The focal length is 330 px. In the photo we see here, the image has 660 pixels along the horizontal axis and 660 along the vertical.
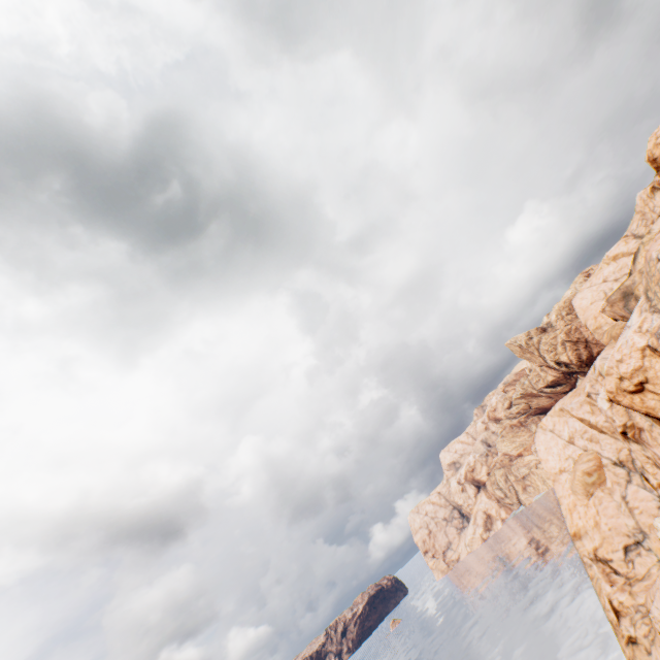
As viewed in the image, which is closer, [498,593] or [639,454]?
[639,454]

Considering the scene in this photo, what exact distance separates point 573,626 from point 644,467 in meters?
31.7

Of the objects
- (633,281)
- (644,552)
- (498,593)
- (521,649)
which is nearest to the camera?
(633,281)

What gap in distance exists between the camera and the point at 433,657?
74.1m

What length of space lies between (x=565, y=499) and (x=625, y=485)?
8377 millimetres

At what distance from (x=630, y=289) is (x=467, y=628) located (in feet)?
262

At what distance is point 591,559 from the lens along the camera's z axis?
39625 mm

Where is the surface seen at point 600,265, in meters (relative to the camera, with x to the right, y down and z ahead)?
(38.99, -9.28, 47.53)

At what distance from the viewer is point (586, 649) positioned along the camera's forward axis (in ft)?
127

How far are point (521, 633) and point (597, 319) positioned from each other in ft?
169

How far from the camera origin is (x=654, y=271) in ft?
74.6

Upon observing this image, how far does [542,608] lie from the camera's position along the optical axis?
178 feet

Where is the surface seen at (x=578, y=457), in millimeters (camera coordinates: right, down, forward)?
(31660, 16258, 42125)

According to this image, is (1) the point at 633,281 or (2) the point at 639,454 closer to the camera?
(2) the point at 639,454

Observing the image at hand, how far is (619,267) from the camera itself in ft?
145

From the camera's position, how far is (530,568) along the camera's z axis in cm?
7294

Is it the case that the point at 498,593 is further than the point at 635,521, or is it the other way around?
the point at 498,593

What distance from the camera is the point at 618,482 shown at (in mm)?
37812

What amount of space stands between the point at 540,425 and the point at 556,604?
29928mm

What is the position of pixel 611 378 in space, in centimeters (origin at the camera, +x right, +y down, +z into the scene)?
(2231, 389, 2620)

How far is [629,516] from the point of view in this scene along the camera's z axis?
36.5 meters

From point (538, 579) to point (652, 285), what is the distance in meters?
69.5

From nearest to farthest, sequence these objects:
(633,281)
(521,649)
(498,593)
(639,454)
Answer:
(639,454) → (633,281) → (521,649) → (498,593)
